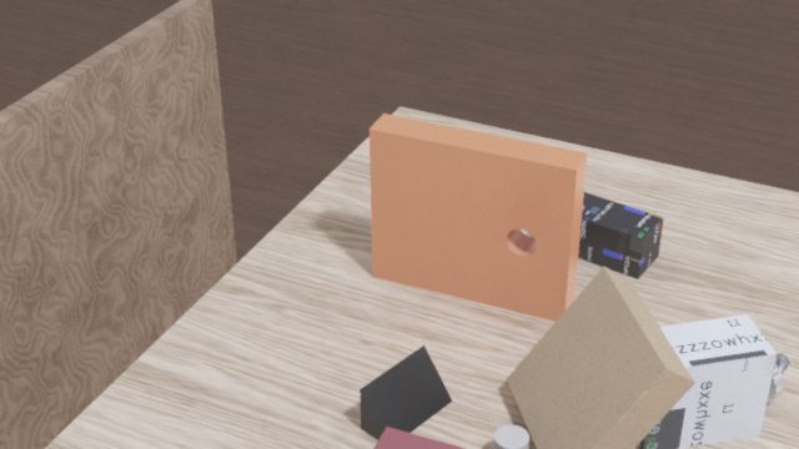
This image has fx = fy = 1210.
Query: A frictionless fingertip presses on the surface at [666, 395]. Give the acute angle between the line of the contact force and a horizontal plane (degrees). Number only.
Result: 0
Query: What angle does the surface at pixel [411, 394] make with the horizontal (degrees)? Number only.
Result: 53
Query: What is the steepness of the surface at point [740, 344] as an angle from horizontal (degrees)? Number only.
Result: 0
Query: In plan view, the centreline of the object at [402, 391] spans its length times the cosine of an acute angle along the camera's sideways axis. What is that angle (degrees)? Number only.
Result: 47
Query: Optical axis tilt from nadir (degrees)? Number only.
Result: 57
